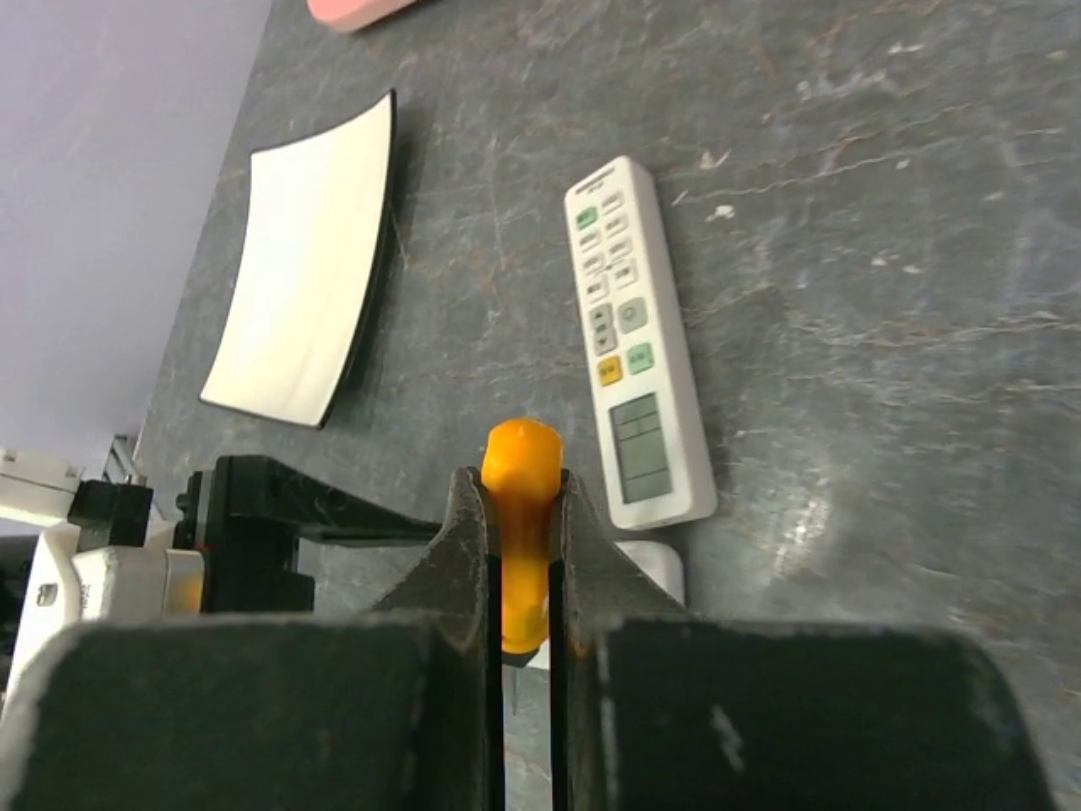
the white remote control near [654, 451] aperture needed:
4cm
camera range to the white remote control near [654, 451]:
24cm
